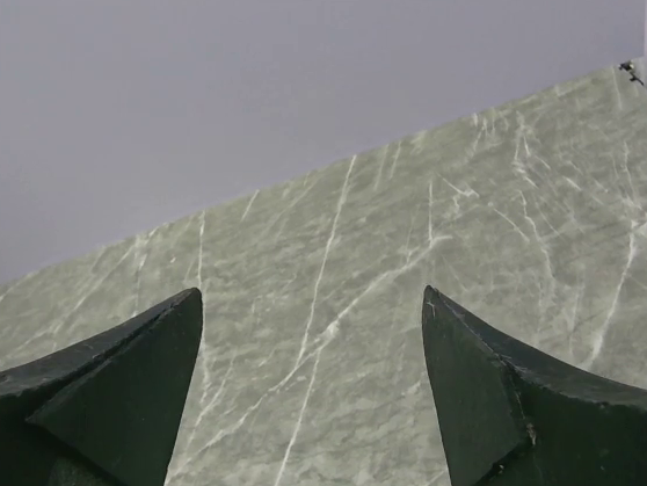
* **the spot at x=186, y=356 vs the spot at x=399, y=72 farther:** the spot at x=399, y=72
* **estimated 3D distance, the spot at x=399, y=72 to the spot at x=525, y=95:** 6.4 in
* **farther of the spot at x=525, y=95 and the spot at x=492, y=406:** the spot at x=525, y=95
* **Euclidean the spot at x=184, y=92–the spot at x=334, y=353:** 14.5 in
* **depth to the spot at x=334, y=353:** 16.6 in
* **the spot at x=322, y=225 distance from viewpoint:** 21.6 in
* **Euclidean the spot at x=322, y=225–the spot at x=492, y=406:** 18.5 in
